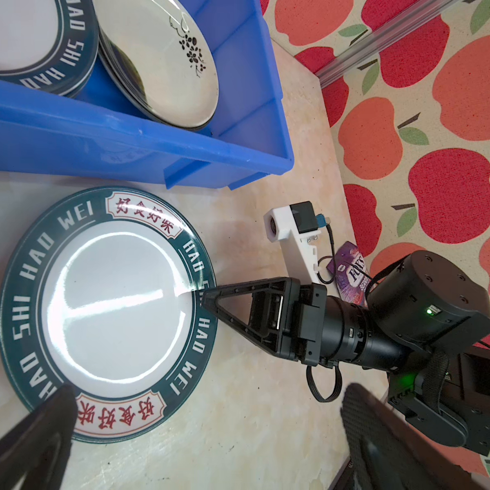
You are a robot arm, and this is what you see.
[request] If this photo were rotated 360 degrees, which side would the blue plastic bin @ (95, 131) be on, right or left?
[reply] Left.
[request] Is the white lettered plate @ (106, 324) closest to the left or right edge of the photo?
[reply] Left.
